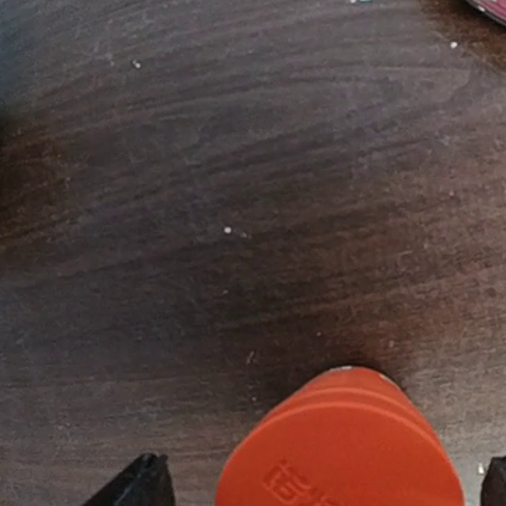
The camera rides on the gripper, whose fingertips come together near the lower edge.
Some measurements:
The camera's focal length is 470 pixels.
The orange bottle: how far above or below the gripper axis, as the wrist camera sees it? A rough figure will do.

10 millimetres up

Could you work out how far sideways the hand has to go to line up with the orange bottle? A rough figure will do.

3 millimetres to the right

